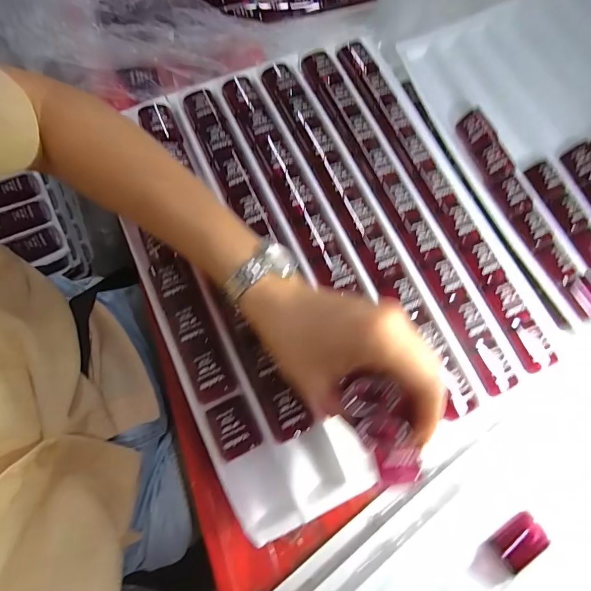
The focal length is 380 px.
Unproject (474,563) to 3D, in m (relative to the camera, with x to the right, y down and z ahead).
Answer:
(0.138, 0.205, 0.280)

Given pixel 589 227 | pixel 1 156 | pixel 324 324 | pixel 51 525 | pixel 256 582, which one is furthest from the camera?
pixel 589 227

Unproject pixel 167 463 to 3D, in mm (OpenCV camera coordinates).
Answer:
(-137, 181, 409)

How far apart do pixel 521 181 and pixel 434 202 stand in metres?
0.14

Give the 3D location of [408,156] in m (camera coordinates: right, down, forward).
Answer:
(0.108, -0.131, 0.353)

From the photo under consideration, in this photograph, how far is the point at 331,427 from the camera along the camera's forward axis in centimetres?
28.6

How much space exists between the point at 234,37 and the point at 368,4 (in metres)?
0.20

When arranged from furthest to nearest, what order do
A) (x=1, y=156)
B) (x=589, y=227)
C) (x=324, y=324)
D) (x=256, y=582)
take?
(x=589, y=227)
(x=256, y=582)
(x=1, y=156)
(x=324, y=324)

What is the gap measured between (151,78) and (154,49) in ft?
0.10

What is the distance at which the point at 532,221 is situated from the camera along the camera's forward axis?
15.33 inches

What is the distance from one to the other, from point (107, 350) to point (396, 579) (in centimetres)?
31.8

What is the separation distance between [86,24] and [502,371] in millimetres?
544

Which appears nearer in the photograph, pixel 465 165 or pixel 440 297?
pixel 440 297

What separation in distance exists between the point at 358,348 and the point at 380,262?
0.14 meters

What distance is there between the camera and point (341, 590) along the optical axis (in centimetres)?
28.8

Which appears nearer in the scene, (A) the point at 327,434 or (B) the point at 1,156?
(B) the point at 1,156

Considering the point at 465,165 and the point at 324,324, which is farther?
the point at 465,165

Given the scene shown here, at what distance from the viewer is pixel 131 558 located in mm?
406

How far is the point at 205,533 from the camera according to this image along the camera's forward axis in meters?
0.34

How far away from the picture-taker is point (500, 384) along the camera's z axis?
29.1 cm

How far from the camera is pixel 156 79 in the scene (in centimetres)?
46.7

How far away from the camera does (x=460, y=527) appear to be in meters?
0.29

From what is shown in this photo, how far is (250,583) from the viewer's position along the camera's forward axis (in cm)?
33.2
